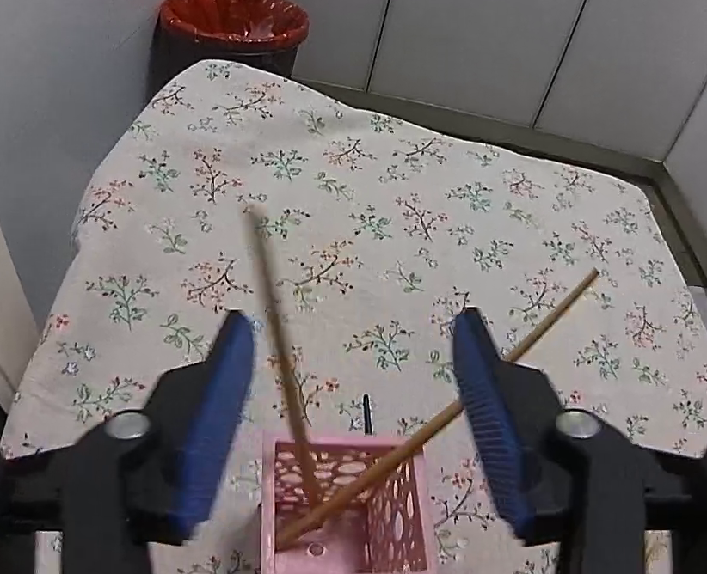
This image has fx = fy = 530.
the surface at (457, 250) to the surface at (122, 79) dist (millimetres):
570
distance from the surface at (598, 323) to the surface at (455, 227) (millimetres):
168
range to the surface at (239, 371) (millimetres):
106
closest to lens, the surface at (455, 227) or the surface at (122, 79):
surface at (455, 227)
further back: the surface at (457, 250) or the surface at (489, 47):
surface at (489, 47)
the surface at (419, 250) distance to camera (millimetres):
476
